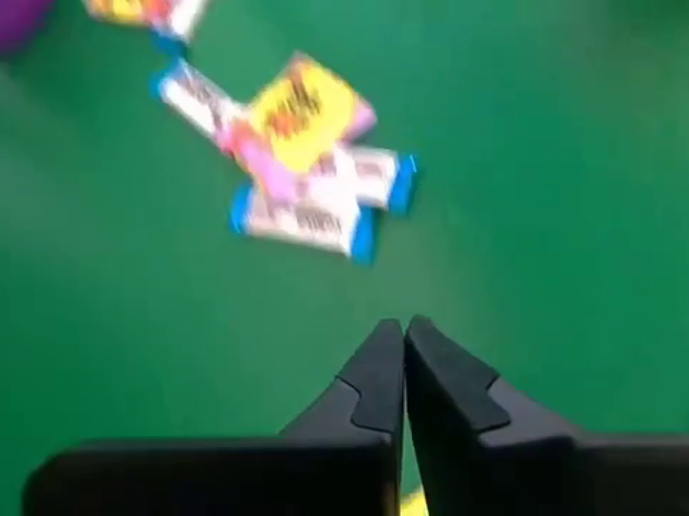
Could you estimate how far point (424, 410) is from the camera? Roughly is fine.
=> 0.08m or so.
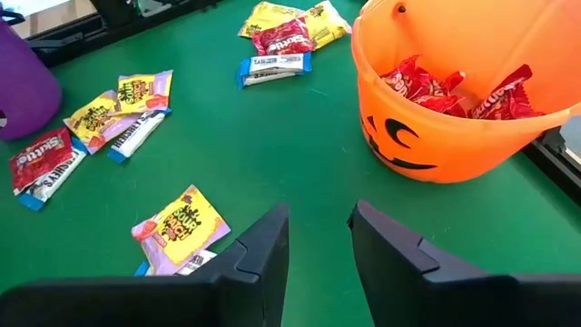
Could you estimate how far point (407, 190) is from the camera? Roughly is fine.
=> 0.31m or so.
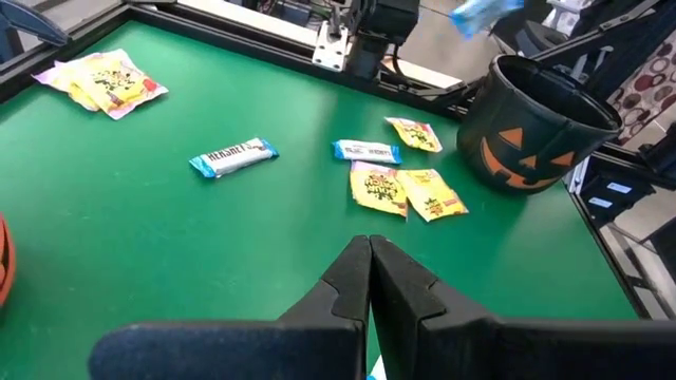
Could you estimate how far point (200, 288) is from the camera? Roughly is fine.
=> 0.27m or so.
